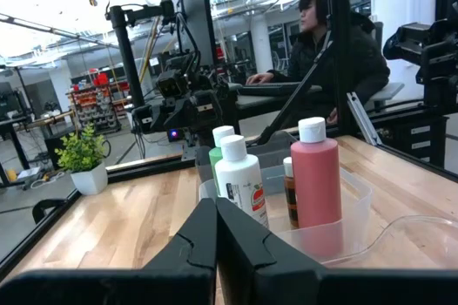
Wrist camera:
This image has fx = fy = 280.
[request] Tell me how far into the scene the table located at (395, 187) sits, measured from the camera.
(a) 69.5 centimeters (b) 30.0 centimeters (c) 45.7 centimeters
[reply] (c) 45.7 centimeters
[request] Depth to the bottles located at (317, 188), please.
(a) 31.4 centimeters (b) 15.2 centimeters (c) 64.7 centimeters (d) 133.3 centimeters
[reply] (a) 31.4 centimeters
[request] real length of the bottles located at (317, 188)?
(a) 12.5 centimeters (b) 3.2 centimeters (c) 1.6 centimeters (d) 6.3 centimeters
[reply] (a) 12.5 centimeters
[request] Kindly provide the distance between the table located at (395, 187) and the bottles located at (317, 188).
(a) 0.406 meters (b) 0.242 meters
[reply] (b) 0.242 meters
